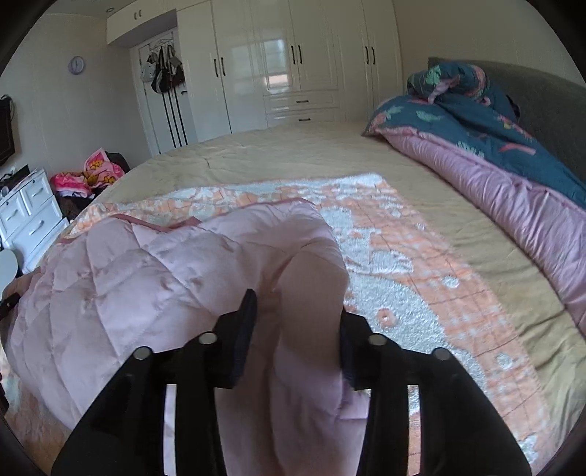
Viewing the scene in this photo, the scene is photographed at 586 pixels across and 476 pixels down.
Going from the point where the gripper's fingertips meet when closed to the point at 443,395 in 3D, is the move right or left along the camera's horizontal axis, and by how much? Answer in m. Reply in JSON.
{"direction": "right", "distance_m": 0.045}

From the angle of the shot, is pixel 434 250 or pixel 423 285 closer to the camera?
pixel 423 285

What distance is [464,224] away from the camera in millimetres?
337

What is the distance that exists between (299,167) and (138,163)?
284.3cm

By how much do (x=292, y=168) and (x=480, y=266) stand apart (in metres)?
0.540

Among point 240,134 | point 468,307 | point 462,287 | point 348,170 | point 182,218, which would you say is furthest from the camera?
point 240,134

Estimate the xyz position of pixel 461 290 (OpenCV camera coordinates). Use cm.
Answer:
(21.5, 6.3, 22.0)

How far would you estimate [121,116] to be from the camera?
1.865 metres

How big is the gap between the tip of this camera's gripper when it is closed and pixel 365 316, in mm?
129

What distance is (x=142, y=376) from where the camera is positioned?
5.0 cm

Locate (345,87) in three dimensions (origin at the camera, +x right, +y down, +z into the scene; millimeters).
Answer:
(566, -1614, 1925)

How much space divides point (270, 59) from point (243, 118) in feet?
2.340

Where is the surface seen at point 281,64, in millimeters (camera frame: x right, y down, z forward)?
(-101, -1778, 1752)

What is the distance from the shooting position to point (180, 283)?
164mm

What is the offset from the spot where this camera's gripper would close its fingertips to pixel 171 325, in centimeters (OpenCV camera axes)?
(-8.7, 2.5, 0.8)

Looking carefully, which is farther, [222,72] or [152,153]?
[152,153]

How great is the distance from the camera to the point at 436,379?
2.01 inches

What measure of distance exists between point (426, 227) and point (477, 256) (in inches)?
4.22

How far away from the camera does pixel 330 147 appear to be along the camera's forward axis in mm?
816

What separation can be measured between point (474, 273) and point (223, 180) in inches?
24.96

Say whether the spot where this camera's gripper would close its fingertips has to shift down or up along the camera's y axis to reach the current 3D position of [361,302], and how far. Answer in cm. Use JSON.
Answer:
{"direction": "down", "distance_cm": 3.3}

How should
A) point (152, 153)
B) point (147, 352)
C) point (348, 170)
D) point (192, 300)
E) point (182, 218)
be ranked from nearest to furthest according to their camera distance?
1. point (147, 352)
2. point (192, 300)
3. point (182, 218)
4. point (348, 170)
5. point (152, 153)

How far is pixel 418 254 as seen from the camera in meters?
0.285

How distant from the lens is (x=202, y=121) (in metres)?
2.047

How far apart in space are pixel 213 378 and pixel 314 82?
2491 mm

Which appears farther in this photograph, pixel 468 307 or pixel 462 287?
pixel 462 287

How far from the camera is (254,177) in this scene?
0.604 metres
